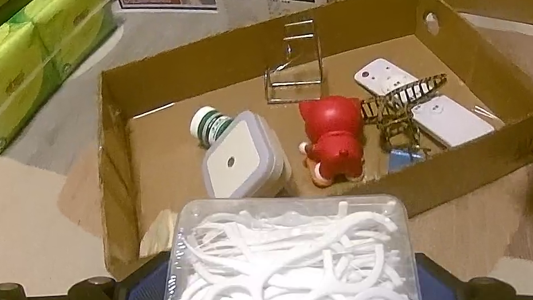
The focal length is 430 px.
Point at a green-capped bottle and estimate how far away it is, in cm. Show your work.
Location: (210, 124)
Opposite edges: (196, 139), (218, 111)
Size in pixels = √((218 − 196)² + (139 − 111)²) = 36 px
True size ≈ 3.0 cm
Distance = focal length × true size ÷ size in pixels = 430 × 3.0 ÷ 36 = 35.8 cm
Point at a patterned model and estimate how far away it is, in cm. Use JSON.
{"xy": [396, 104], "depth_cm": 35.6}
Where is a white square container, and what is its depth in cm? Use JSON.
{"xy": [242, 162], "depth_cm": 28.8}
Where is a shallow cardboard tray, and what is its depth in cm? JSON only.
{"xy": [488, 164], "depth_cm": 28.5}
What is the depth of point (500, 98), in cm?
34.0
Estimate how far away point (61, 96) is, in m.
0.446
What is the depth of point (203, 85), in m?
0.402
